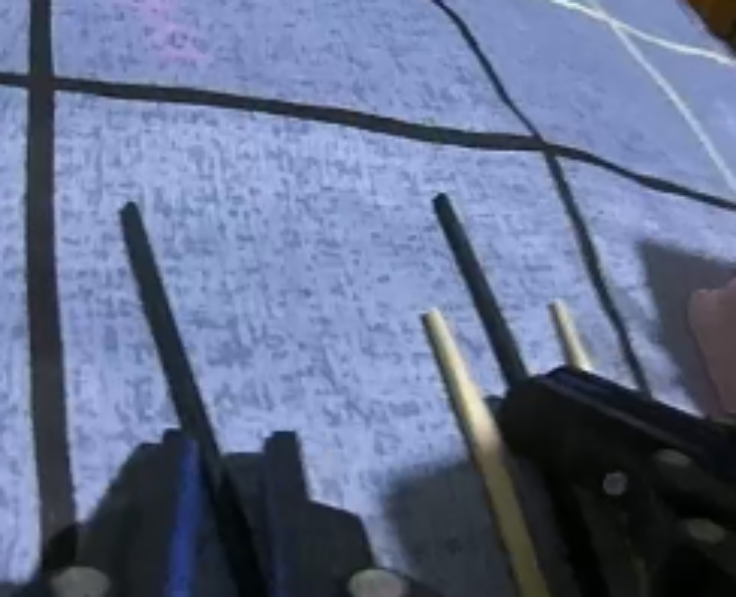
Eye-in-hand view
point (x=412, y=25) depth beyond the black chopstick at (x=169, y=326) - 11.6 centimeters
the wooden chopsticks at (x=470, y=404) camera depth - 15.9 centimeters
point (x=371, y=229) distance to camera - 17.9 centimeters
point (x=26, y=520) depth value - 10.3 centimeters
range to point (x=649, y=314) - 21.5 centimeters
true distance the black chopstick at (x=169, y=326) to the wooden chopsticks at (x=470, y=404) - 7.1 centimeters
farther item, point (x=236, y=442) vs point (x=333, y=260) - point (x=333, y=260)
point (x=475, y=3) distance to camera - 29.8 centimeters
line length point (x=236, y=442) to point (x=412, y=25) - 18.7 centimeters
